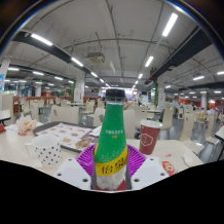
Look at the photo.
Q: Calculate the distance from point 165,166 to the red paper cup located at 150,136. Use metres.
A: 0.127 m.
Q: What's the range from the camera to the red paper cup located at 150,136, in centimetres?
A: 29.0 cm.
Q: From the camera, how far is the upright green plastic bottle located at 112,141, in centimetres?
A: 11.5 cm.
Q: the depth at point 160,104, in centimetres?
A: 604.9 cm.
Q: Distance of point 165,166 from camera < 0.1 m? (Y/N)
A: N.
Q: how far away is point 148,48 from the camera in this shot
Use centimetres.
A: 307.2 cm.
